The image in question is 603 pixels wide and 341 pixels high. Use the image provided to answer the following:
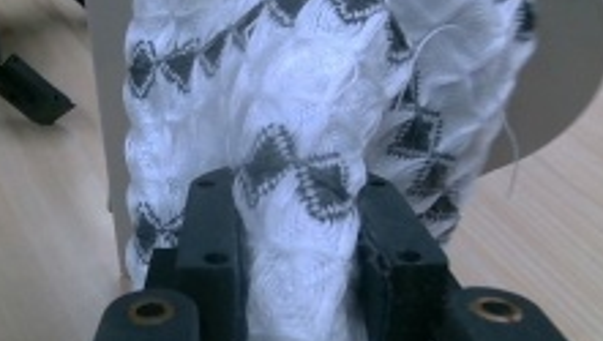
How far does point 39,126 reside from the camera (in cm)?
30.4

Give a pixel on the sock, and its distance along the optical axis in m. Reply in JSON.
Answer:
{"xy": [312, 34], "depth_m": 0.088}

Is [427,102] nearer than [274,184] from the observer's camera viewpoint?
No

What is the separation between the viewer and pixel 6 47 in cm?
34.2

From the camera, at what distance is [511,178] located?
33.4 centimetres

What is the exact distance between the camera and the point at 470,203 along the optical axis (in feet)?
1.038

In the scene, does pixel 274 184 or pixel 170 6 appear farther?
pixel 170 6

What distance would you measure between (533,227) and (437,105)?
23.3cm

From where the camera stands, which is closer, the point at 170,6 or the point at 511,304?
the point at 511,304

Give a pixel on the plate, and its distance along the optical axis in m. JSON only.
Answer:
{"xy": [568, 34], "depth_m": 0.162}

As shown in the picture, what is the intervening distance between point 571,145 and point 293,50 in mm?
314

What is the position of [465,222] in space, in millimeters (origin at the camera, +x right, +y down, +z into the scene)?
(81, 26, 307)

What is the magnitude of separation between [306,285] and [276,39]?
0.037m

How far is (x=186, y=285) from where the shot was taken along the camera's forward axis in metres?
0.074

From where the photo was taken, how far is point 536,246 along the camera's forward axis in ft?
0.998

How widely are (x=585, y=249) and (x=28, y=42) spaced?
0.331m

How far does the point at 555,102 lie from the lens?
0.582 feet

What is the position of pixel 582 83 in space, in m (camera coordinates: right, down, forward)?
(0.076, -0.024, 0.172)

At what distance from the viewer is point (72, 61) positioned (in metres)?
0.343
